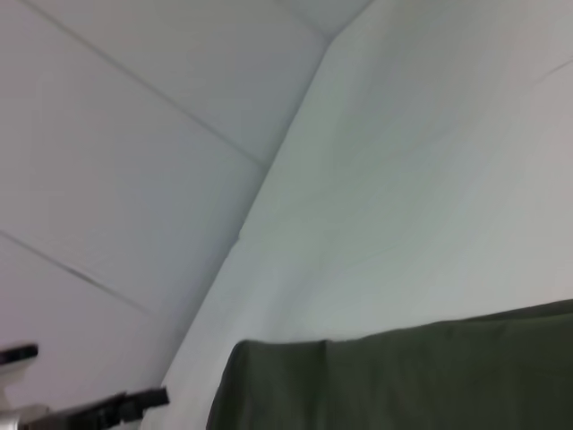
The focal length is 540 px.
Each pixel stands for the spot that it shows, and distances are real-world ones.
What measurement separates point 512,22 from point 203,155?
67.7 centimetres

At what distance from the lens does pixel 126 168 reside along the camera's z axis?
1.039 m

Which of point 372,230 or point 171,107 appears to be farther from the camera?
point 171,107

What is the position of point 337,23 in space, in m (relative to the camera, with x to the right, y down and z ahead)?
(0.109, -0.466, 1.311)

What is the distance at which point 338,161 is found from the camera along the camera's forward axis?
0.808 meters

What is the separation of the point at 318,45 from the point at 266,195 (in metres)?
0.481

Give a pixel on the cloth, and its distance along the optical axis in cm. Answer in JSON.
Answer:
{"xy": [403, 377], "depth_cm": 41.1}

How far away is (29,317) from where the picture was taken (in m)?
0.914

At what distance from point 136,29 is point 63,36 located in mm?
144

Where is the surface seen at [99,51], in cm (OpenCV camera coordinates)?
(-37.0, -32.1, 105.7)

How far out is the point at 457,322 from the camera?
39.4cm

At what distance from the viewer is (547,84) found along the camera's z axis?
47.6 cm

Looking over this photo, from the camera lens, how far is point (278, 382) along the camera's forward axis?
55.5 centimetres

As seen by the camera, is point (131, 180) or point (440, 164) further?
point (131, 180)

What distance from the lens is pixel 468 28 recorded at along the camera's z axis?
0.686 metres

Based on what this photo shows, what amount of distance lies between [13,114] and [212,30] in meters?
0.455

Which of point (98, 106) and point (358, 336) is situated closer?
point (358, 336)

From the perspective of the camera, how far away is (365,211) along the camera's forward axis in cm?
63.1
